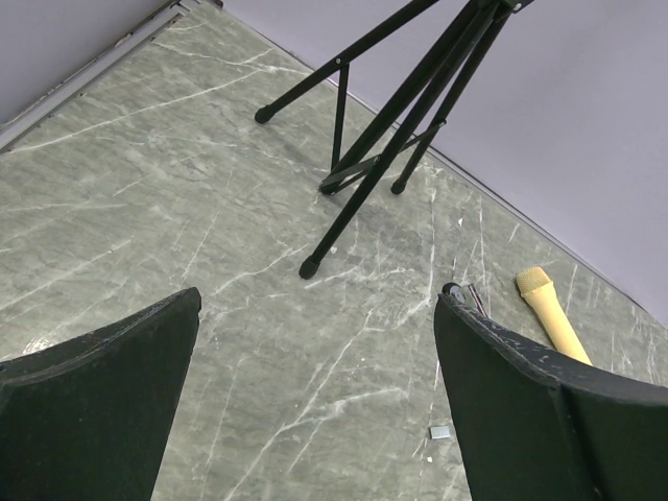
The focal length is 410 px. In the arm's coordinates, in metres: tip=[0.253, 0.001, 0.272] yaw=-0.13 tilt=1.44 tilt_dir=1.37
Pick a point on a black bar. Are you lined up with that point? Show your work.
Black bar: pixel (311, 82)
Where the gripper would land if lowered vertically: (177, 411)
Offset right in the image ≈ 0.055 m
Offset up in the image ≈ 0.334 m
Image right, in the arm's axes = (cos(yaw), sin(yaw)) = (cos(-0.13), sin(-0.13)) = (0.992, -0.130)
Image up, in the arm's axes = (-sin(yaw), cos(yaw)) = (0.130, 0.992)
Move = offset right × image right + offset up × image up = 0.055 × (0.992, -0.130) + 0.334 × (0.130, 0.992) = (0.098, 0.324) m
Target = tip + move = (0.253, 0.001) + (0.098, 0.324) = (0.351, 0.325) m
Distance to move = √(0.098² + 0.324²) = 0.338 m
Lined up (within 0.02 m)? 0.338 ≥ 0.02, so no
